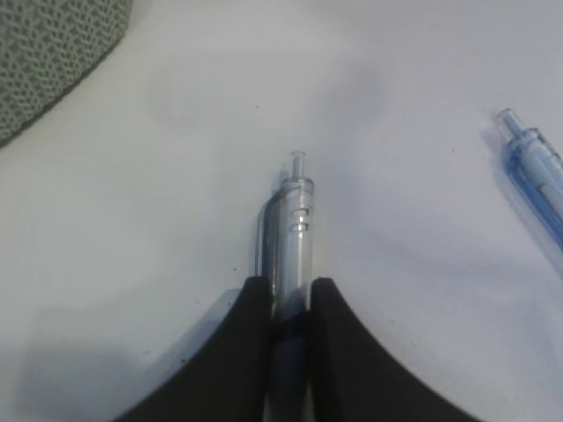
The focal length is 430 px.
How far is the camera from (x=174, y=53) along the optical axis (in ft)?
0.578

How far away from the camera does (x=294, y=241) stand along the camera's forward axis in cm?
12.3

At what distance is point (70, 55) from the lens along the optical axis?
152 mm

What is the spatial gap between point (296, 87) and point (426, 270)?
8.3 cm

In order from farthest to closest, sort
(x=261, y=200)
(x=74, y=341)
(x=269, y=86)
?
(x=269, y=86), (x=261, y=200), (x=74, y=341)

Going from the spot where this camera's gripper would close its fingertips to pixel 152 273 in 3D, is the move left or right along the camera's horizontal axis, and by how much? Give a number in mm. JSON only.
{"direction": "left", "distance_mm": 42}

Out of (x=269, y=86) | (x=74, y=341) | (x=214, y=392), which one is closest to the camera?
(x=214, y=392)

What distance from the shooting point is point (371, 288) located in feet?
0.429

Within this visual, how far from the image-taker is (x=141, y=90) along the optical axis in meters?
0.167

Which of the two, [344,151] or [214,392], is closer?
[214,392]

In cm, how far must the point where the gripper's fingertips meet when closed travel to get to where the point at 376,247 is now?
3.6

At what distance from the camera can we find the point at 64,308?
128mm

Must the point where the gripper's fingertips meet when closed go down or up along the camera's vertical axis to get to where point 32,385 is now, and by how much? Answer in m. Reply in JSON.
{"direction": "down", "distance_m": 0.020}

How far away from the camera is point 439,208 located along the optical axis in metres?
0.143

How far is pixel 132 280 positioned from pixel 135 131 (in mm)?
56

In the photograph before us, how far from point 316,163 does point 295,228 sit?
3.4 cm

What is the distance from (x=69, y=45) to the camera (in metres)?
0.148

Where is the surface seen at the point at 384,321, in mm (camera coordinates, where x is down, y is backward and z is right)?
(36, -126, 30)

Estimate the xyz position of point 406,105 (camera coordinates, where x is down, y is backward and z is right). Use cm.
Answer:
(-3.4, -16.4, 4.7)

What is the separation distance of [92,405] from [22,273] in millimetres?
46

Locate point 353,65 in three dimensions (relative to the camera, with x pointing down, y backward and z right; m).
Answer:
(-0.052, -0.173, 0.028)

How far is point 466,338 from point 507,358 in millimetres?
11

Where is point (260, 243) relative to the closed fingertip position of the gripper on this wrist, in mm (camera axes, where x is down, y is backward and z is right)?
(-17, -12, -9)

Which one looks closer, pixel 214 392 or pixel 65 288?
pixel 214 392

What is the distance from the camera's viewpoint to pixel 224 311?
127 mm

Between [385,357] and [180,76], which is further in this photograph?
[180,76]

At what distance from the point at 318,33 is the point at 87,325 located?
13.9cm
